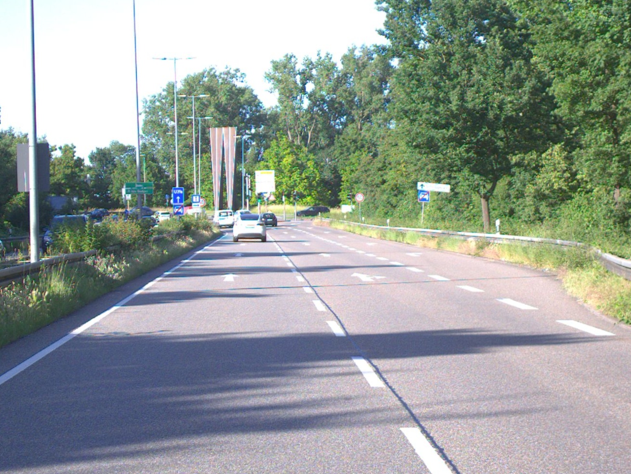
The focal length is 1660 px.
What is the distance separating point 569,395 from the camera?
45.5 ft

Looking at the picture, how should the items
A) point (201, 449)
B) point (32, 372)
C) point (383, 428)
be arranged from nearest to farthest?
point (201, 449) → point (383, 428) → point (32, 372)

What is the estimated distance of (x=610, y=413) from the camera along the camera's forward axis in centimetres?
1269

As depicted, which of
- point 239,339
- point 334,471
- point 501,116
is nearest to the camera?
point 334,471

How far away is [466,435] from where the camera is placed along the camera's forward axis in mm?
11379

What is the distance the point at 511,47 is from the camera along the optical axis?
65.1 m

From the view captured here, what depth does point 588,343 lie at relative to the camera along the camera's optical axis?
19.5 meters

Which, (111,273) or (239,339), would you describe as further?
(111,273)

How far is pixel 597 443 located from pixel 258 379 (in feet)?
16.1

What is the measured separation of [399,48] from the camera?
69645mm

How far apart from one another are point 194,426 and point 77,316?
12.9 meters

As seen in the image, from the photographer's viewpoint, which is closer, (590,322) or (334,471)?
(334,471)

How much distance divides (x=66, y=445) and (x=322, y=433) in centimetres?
175

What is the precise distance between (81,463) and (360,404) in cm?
349

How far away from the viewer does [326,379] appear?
49.8 feet

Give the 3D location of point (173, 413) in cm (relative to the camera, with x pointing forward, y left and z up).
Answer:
(1252, 107, -132)

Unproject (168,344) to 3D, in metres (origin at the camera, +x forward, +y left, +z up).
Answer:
(19.43, 1.73, -1.25)

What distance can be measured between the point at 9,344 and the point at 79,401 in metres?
5.65

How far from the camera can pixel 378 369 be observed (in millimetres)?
16034

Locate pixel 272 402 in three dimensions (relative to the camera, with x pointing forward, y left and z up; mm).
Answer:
(13309, 343, -1317)

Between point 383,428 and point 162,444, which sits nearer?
point 162,444

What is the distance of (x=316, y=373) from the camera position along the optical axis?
15896mm

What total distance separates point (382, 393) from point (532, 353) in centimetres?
434
